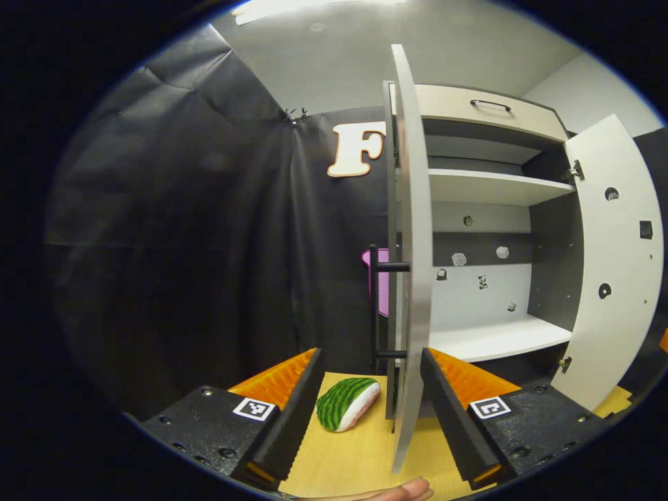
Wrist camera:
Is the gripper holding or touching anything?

It seems to be around the open cabinet door's edge.

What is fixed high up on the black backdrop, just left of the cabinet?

It is a white letter F with an orange-brown edge.

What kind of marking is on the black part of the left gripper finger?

It has a square black-and-white tag that looks like a fiducial marker.

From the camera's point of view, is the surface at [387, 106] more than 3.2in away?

yes

